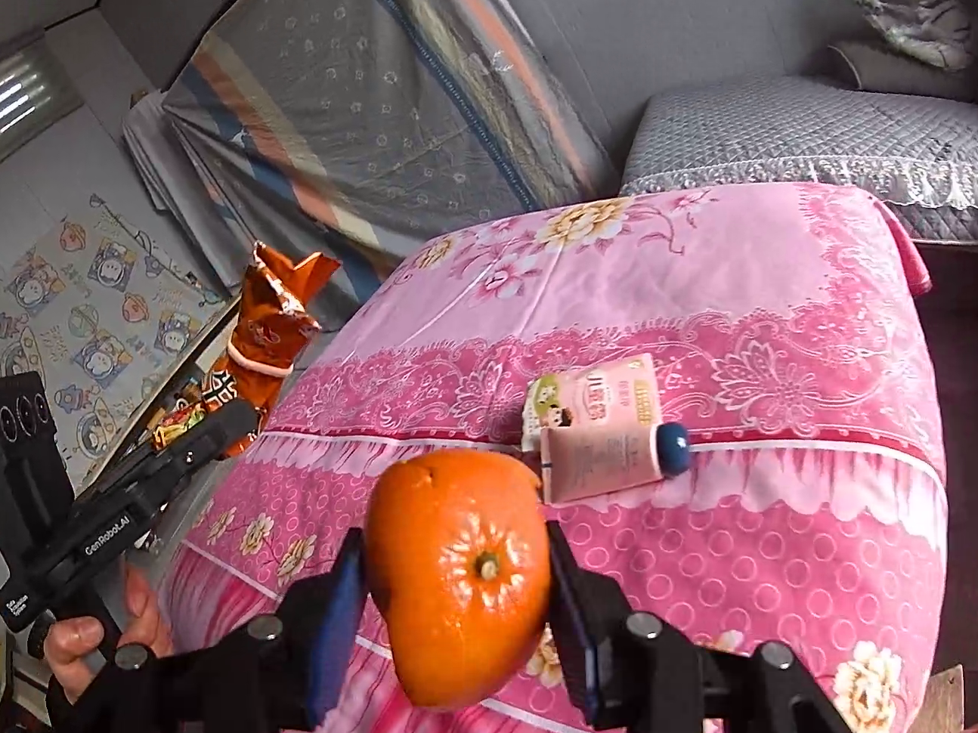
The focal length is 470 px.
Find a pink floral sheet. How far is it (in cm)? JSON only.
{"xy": [769, 303], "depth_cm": 29.2}
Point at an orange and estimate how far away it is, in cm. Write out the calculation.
Position in the image: (453, 531)
Edges: (370, 590), (548, 564)
Apparent size = sqrt((548 - 370)**2 + (590 - 564)**2) = 180 px
True size ~ 4.0 cm
Depth = focal length * true size / apparent size = 470 * 4.0 / 180 = 10.4 cm
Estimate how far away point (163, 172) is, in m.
1.90
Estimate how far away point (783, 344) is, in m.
0.26
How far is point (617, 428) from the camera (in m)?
0.28
